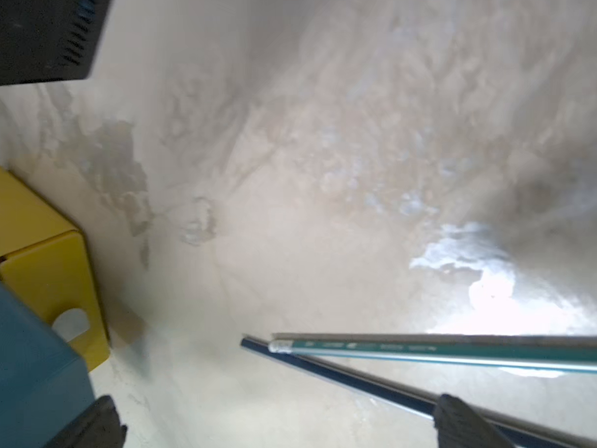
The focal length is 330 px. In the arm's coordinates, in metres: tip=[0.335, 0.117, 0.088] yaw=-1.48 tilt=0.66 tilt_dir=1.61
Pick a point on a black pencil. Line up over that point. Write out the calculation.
Black pencil: pixel (373, 386)
Going straight down, the gripper lands at: (380, 293)
Offset right in the image ≈ 0.002 m
Offset up in the image ≈ -0.051 m
Image right, in the arm's axes = (cos(yaw), sin(yaw)) = (cos(-1.48), sin(-1.48)) = (0.091, -0.996)
Image up, in the arm's axes = (-sin(yaw), cos(yaw)) = (0.996, 0.091)
Move = offset right × image right + offset up × image up = 0.002 × (0.091, -0.996) + (-0.051) × (0.996, 0.091) = (-0.051, -0.007) m
New position = tip + move = (0.335, 0.117) + (-0.051, -0.007) = (0.284, 0.110) m
Distance to move = √((-0.051)² + (-0.007)²) = 0.051 m
Already lined up (within 0.02 m)? 0.051 ≥ 0.02, so no
